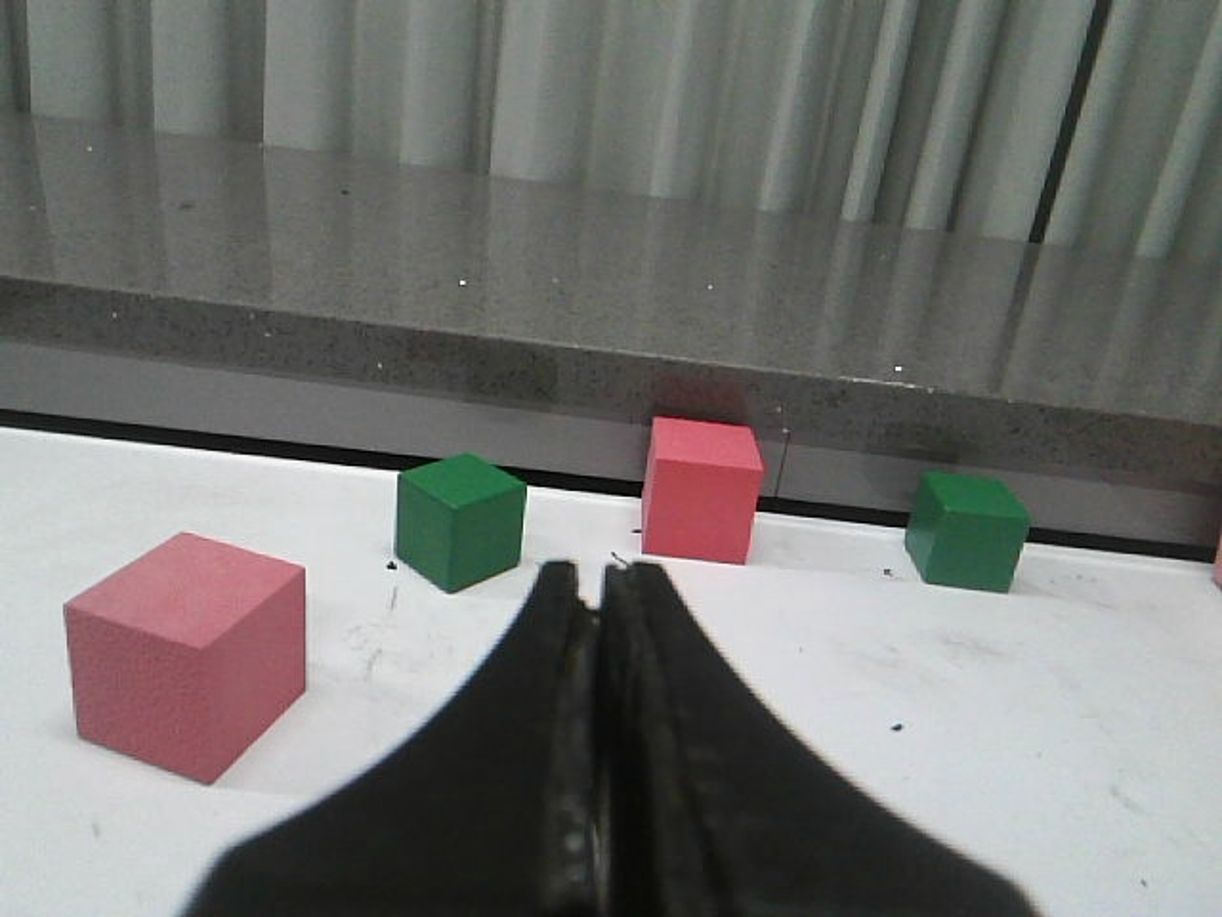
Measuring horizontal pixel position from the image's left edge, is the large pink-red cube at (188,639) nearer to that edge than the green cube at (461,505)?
Yes.
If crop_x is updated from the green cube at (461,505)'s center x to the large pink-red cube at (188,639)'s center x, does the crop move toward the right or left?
Left.
